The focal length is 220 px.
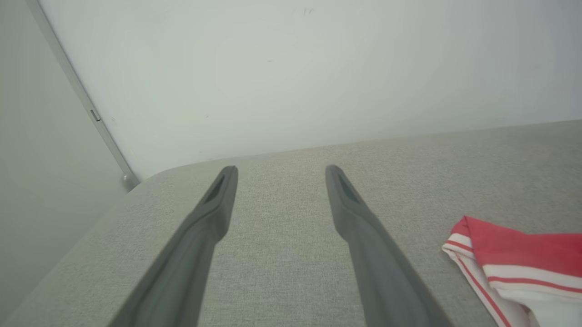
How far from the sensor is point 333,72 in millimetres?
562

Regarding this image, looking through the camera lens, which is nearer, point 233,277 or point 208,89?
point 233,277

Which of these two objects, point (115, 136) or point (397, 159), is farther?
point (115, 136)

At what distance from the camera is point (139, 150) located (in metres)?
0.73

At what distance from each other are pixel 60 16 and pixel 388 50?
83.9 centimetres

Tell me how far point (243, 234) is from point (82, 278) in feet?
0.66

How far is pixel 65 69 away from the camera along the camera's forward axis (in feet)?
1.90

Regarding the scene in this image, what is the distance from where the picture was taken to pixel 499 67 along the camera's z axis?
0.53 meters

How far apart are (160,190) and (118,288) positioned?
0.649 feet

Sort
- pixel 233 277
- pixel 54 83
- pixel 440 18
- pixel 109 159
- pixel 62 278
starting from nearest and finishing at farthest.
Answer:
pixel 233 277, pixel 62 278, pixel 440 18, pixel 54 83, pixel 109 159

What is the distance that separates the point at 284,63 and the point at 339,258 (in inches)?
18.94

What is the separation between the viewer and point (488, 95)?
21.95 inches

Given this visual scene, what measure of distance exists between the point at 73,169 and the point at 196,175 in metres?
0.42

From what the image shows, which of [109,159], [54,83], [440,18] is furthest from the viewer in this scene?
[109,159]

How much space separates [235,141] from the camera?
0.68 m

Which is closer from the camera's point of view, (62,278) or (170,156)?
(62,278)

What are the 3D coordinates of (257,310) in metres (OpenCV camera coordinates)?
(-0.030, 0.135, 0.189)

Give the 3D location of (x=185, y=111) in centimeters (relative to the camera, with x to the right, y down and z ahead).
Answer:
(-31.0, -12.8, 64.5)

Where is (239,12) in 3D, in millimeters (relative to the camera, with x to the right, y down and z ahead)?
(-121, -334, 514)

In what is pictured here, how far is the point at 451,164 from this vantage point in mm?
319

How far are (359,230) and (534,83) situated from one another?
0.78 meters

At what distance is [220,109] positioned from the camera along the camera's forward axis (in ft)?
2.08

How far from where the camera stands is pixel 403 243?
0.22 meters
